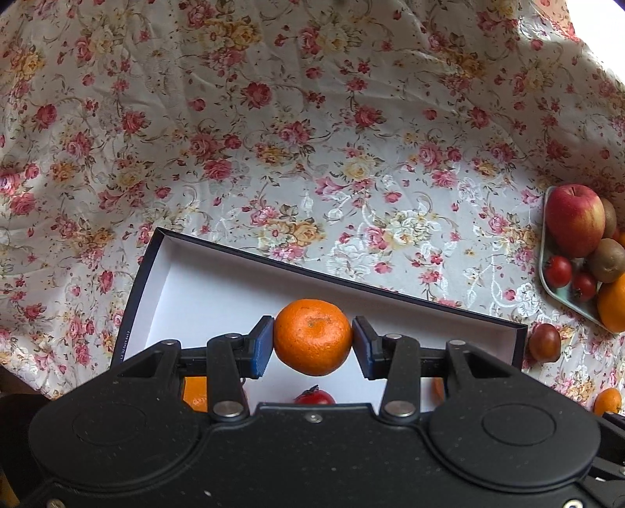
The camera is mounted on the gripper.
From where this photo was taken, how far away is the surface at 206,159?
approx. 26.9 centimeters
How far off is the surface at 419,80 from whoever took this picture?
approx. 23.3 centimeters
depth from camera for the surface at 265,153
approx. 27.3 centimeters
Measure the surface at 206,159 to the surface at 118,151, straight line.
approx. 9.2 centimeters
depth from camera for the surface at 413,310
approx. 22.3 centimeters
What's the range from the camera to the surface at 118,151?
approx. 21.5 centimeters
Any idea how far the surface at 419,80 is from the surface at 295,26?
approx. 12.7 centimeters
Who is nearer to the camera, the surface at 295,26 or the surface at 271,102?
the surface at 295,26
